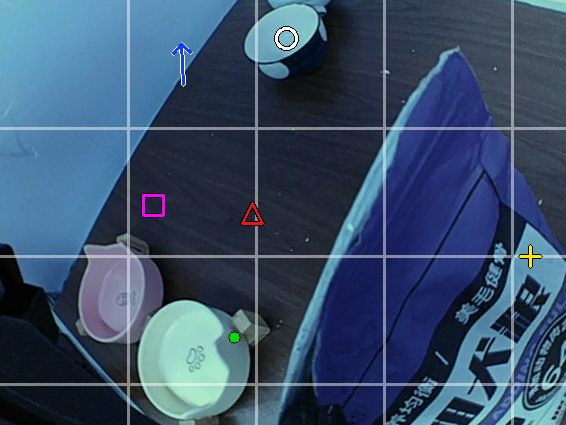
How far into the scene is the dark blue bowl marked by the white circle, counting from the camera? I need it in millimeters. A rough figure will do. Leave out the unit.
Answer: 502
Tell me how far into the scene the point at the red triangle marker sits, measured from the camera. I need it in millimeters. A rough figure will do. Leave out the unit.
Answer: 491
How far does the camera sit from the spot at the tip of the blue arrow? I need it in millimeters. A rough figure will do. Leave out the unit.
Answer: 709
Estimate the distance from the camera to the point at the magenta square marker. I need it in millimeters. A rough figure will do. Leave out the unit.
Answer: 575
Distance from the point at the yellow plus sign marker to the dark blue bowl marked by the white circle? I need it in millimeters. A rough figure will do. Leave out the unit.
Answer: 448
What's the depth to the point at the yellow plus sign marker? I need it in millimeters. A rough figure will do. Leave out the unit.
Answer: 142
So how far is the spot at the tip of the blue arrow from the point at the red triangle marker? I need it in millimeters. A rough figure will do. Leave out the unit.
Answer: 418
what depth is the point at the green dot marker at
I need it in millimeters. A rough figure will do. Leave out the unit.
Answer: 393
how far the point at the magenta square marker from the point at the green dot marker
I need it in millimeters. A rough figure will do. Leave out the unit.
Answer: 268
